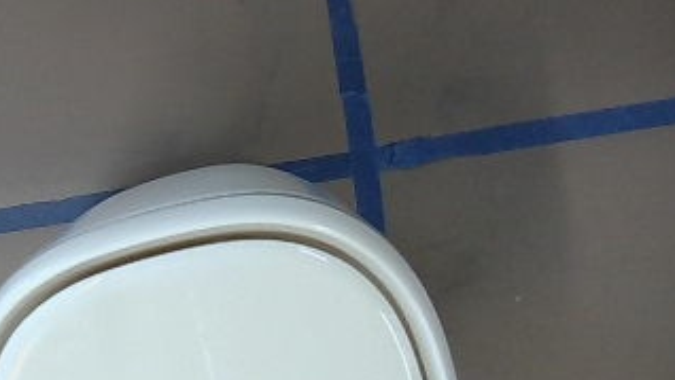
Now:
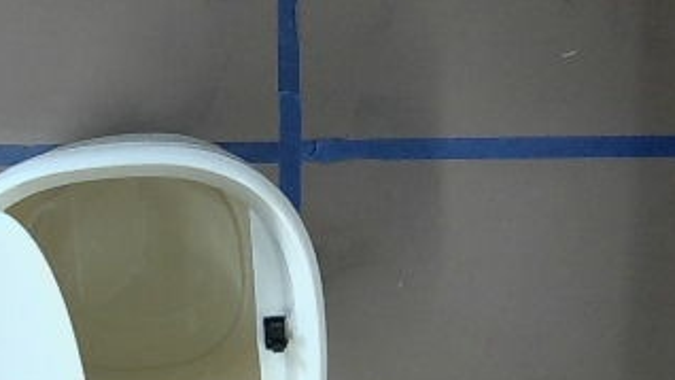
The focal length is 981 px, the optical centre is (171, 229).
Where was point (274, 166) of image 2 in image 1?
[348, 182]
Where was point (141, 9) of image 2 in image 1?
[164, 22]
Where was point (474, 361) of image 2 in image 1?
[622, 378]
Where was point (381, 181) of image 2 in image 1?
[479, 181]
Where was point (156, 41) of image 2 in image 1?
[187, 57]
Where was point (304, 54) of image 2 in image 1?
[366, 44]
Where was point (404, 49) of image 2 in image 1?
[486, 20]
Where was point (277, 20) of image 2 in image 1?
[327, 9]
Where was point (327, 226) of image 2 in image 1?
[422, 243]
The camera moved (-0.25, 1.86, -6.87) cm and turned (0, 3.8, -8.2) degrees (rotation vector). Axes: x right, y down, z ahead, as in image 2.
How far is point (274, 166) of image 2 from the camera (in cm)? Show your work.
Same point in image 1: (348, 182)
Lens distortion: small
Without the rotation = (348, 182) rotated by (0, -3.8, 8.2) degrees = (287, 203)
Parallax in y = 203 - 166 = 37 px
Pixels from centre = 203 - 229 = -26 px
Depth = (focal length · move down - pixels from centre · move ahead) / parallax = (981 · 1.86 - (-26) · (-6.87)) / 37 = (1824.66 - 178.62) / 37 = 1646.04 / 37 = 44.5 cm
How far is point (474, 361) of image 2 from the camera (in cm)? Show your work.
Same point in image 1: (622, 378)
Lens distortion: small
Without the rotation = (622, 378) rotated by (0, -3.8, 8.2) degrees = (521, 431)
Parallax in y = 431 - 361 = 70 px
Pixels from centre = 431 - 229 = 202 px
Depth = (focal length · move down - pixels from centre · move ahead) / parallax = (981 · 1.86 - 202 · (-6.87)) / 70 = (1824.66 - (-1387.74)) / 70 = 3212.4 / 70 = 45.9 cm
